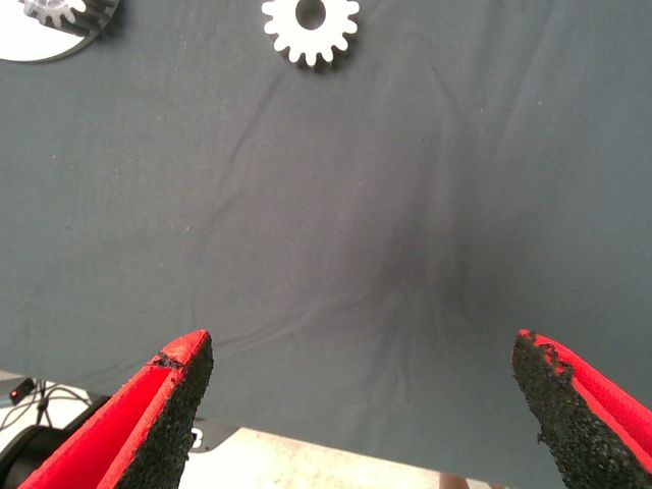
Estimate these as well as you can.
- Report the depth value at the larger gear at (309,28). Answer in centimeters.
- Roughly 21.4 cm from the viewpoint.
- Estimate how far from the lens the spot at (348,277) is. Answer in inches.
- About 10.9 in from the camera.
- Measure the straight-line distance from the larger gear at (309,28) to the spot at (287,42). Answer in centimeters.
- It's about 1.8 cm.
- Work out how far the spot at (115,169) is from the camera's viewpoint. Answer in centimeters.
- That's 25.4 cm.
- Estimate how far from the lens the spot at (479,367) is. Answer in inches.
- Estimated at 11.7 in.
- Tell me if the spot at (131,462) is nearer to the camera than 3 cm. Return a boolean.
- False
